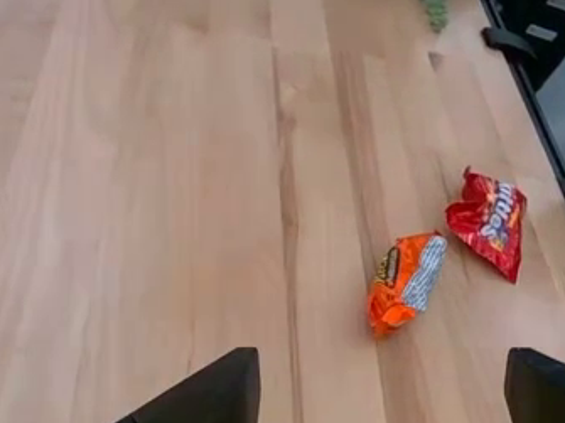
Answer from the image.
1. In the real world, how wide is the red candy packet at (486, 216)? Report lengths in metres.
0.052
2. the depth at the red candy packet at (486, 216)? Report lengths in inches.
14.1
